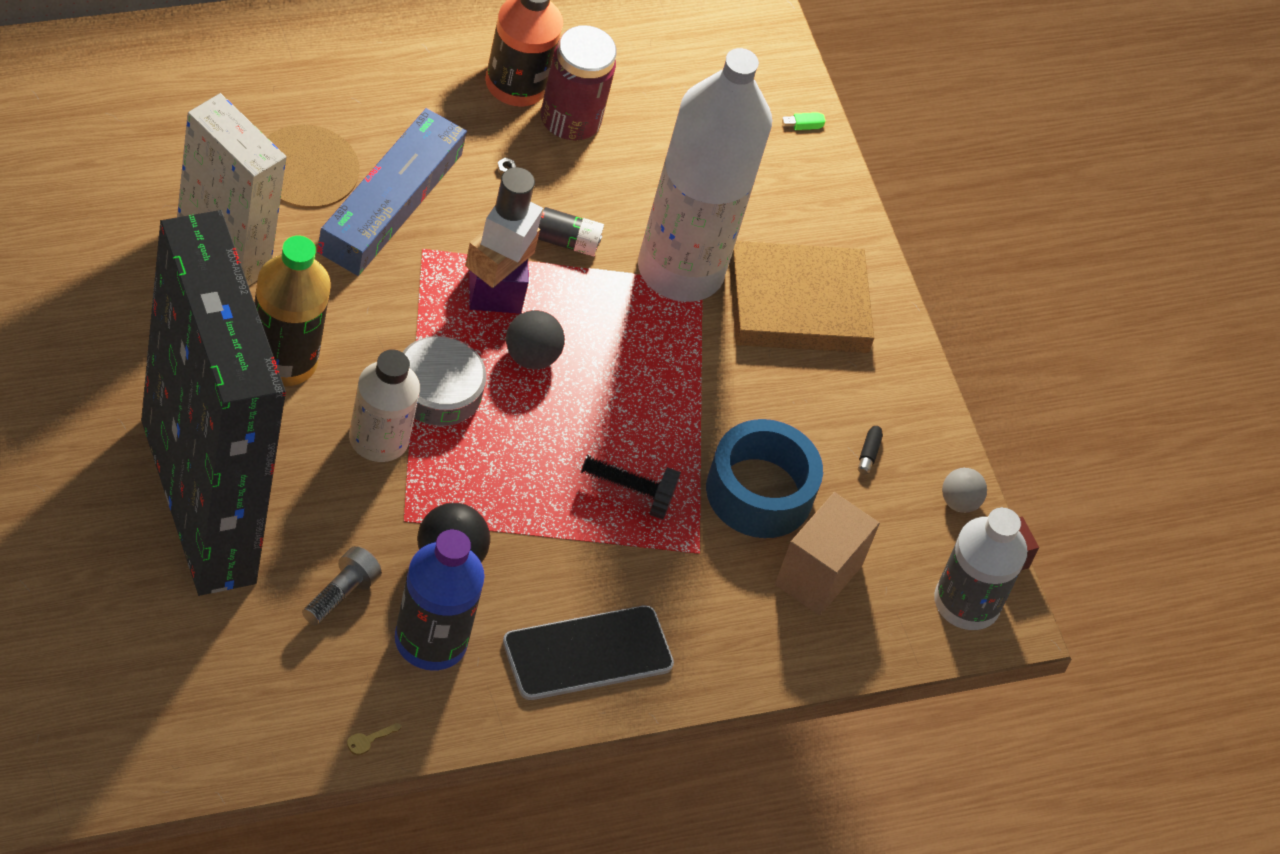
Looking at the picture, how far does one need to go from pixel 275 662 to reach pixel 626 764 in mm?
1074

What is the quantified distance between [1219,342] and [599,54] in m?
1.48

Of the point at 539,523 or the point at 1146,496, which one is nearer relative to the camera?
the point at 539,523

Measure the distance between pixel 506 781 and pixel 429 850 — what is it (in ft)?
0.43

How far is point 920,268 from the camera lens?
4658mm

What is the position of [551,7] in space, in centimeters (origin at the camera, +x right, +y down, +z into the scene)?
(-8.8, -41.5, 348.3)

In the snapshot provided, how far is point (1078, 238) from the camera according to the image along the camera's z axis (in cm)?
473.5

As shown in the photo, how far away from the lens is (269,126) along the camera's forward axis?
348.7 centimetres

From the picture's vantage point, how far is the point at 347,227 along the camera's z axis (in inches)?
133.14

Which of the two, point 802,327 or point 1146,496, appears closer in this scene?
point 802,327

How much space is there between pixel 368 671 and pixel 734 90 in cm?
62.8

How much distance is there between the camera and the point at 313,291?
126.61 inches

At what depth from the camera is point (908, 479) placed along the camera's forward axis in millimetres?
3373

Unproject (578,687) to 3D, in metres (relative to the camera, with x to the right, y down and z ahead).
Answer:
(-0.055, 0.235, 3.169)

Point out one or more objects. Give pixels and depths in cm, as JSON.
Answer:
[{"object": "key", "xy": [366, 741], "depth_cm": 310.5}, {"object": "box", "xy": [233, 179], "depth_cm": 325.3}]

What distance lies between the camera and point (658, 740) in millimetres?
3175

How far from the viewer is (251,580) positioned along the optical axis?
10.410 feet

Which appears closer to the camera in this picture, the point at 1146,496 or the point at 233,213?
the point at 233,213
